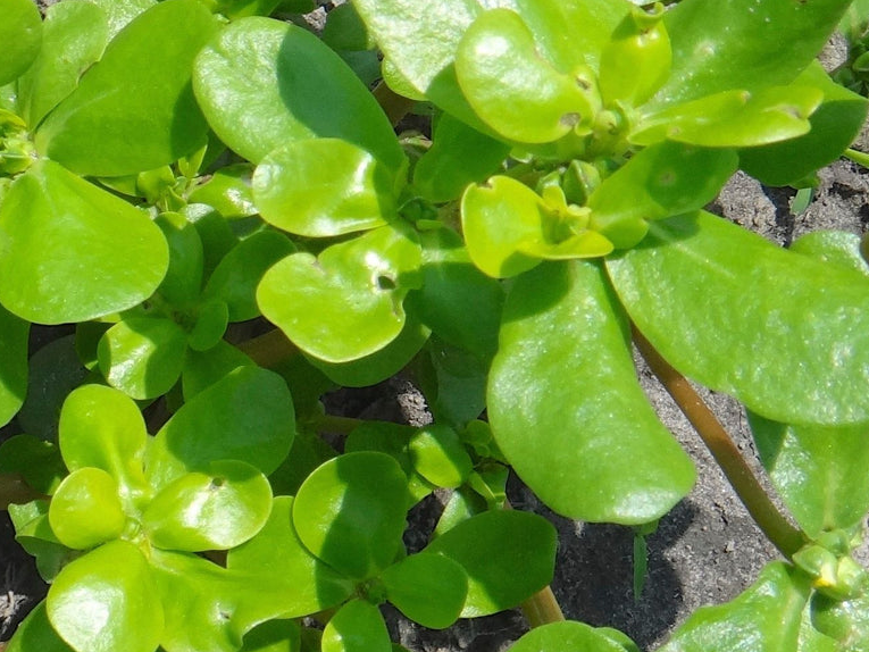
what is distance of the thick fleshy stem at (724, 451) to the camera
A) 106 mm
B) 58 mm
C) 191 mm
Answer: C
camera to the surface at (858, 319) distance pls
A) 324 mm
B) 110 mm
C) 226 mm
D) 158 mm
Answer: D
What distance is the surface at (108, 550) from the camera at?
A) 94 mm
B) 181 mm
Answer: B
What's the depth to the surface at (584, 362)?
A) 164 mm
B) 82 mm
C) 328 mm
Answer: A
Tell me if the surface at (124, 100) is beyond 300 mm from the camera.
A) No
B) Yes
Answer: A
